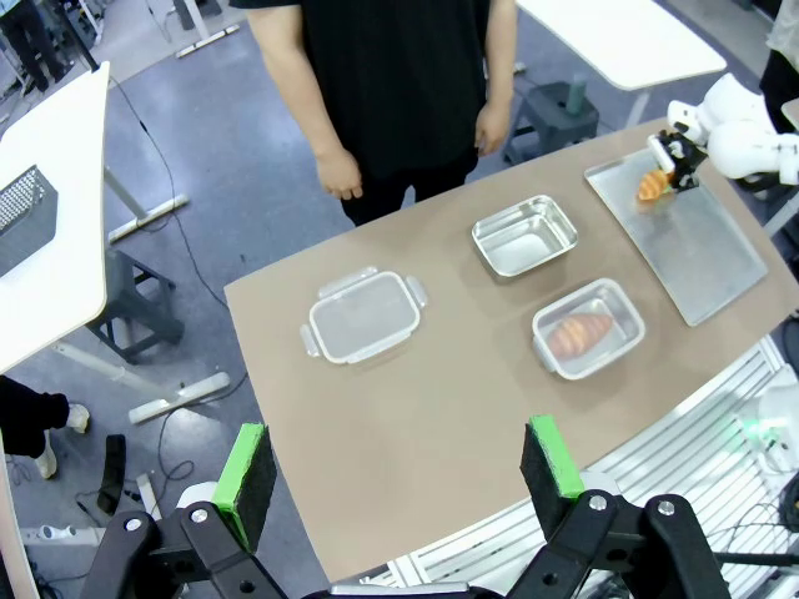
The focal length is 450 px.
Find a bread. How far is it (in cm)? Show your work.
Pixel: (581, 331)
Edges: (564, 318), (592, 346)
Size in pixels = √((592 - 564)² + (346 - 318)²) = 40 px
Actual size ≈ 7.2 cm
Distance from the camera = focal length · actual size / size in pixels = 450 · 7.2 / 40 = 81.0 cm
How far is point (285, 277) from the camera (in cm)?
86.8
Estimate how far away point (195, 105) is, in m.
2.382
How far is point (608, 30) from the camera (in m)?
1.159
